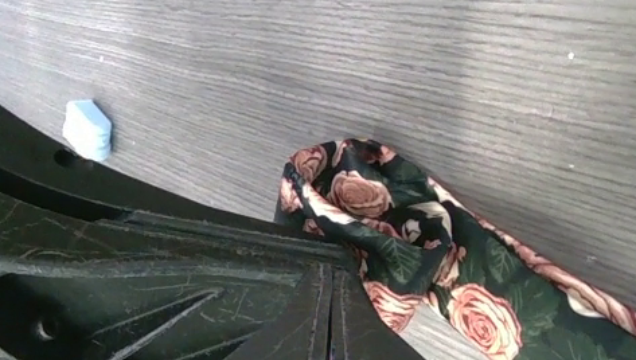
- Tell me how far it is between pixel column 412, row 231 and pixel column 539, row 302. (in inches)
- about 1.5 in
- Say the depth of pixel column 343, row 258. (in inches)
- about 5.9 in
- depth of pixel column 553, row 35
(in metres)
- about 0.135 m
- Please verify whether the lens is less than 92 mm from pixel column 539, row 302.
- no
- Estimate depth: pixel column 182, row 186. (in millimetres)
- about 274 mm
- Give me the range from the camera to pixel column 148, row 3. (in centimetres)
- about 25.8 cm
